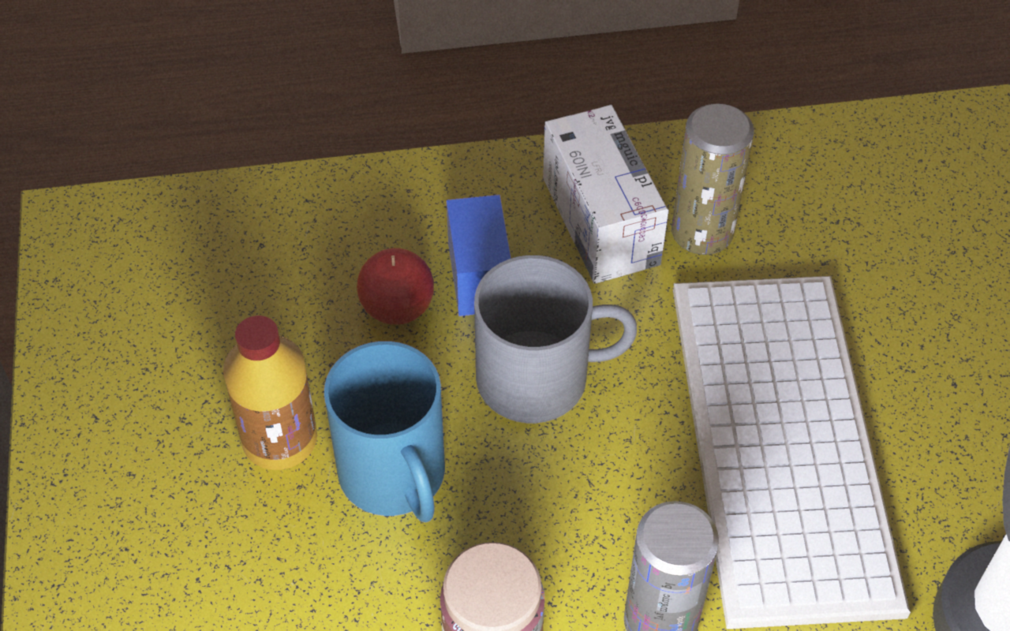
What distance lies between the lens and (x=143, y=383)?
3.998ft

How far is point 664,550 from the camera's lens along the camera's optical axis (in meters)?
0.98

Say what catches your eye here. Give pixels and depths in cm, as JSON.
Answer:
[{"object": "box", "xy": [604, 193], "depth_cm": 124.1}, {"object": "mug", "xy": [387, 405], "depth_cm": 117.3}]

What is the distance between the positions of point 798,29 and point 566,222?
1.46 meters

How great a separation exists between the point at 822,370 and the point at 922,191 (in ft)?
0.75

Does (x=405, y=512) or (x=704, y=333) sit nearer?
(x=405, y=512)

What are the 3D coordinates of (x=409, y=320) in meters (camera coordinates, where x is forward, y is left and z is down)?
(1.232, 0.077, 0.004)

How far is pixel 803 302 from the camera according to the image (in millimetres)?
1247

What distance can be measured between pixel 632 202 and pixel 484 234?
0.12 meters

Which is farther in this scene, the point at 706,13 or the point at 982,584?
the point at 706,13

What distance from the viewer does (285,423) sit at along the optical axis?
1.13m

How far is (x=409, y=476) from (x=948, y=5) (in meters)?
1.89

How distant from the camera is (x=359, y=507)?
1153 mm

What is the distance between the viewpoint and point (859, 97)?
2539mm

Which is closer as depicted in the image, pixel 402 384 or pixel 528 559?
pixel 528 559

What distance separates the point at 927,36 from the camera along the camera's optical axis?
262.3 cm

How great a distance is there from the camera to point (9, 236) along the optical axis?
2.36 meters

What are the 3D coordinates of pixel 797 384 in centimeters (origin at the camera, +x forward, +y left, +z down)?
(120.0, -22.8, 5.4)
